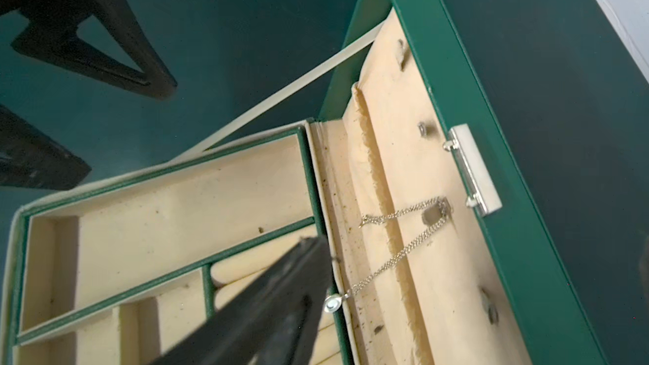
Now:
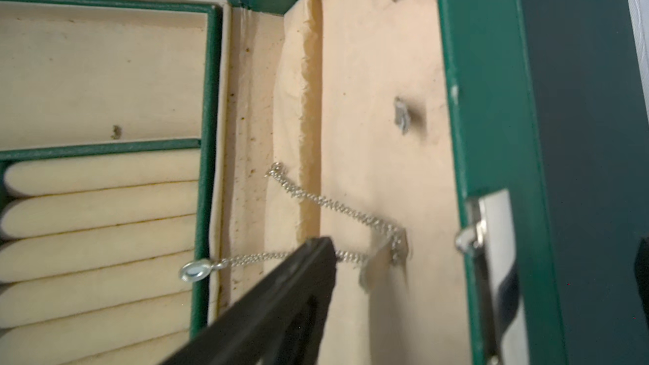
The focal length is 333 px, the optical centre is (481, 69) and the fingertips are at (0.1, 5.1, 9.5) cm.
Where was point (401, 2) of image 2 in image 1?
[406, 70]
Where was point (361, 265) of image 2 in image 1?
[432, 239]
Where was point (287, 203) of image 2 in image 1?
[377, 233]
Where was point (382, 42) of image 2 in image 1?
[404, 98]
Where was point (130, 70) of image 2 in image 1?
[258, 188]
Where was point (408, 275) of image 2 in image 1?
[455, 223]
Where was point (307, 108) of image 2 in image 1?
[373, 165]
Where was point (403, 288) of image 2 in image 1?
[454, 234]
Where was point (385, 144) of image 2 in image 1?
[421, 155]
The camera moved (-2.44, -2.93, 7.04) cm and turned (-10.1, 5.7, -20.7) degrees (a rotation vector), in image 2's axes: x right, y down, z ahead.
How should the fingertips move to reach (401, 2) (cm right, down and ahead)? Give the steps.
Same point in image 1: (406, 70)
Lens distortion: small, but non-square pixels can throw off triangulation
Estimated depth ≈ 11.4 cm
Right of the camera = (x − centre x) × depth ÷ focal length = (401 − 481) × 11.4 ÷ 333 = -2.7 cm
Down from the camera = (y − centre y) × depth ÷ focal length = (2 − 69) × 11.4 ÷ 333 = -2.3 cm
From the fingertips = (right, down, depth) − fingertips = (-2.7, -2.3, 11.4) − (0.1, 5.1, 9.5) = (-2.8, -7.4, 1.9) cm
Between the fingers? no
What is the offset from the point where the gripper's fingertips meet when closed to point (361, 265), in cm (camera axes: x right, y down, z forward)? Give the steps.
Same point in image 1: (432, 239)
Lens distortion: small
Corrected for the turn = (432, 239) rotated by (10.1, -5.7, 20.7) degrees = (357, 143)
Disparity in y = 143 − 265 = -122 px
Pixels from centre = 143 − 69 = 74 px
Depth = (focal length × move down − pixels from centre × move ahead) ÷ disparity = (333 × (-2.93) − 74 × 7.04) ÷ (-122) = (-975.69 − 520.96) ÷ (-122) = -1496.65 ÷ (-122) = 12.3 cm
Right of the camera ≈ -4.5 cm
Down from the camera ≈ 6.8 cm
From the fingertips = (right, down, depth) − fingertips = (-4.5, 6.8, 12.3) − (0.1, 5.1, 9.5) = (-4.6, 1.7, 2.8) cm
Between the fingers? no
